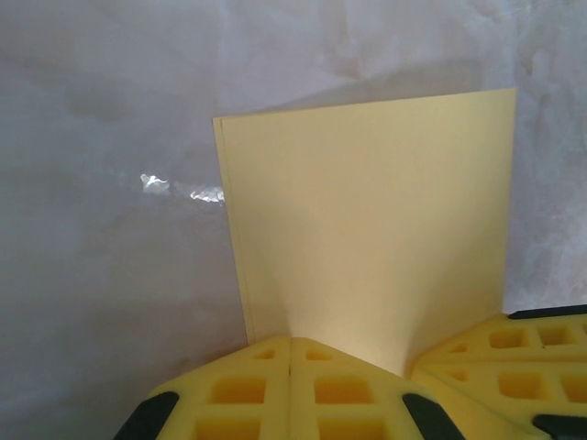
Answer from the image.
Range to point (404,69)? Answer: 9.9 centimeters
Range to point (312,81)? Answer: 8.4 centimeters
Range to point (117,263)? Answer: 6.9 centimeters
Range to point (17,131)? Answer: 5.7 centimeters
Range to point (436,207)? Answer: 11.2 centimeters
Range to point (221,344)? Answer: 8.4 centimeters
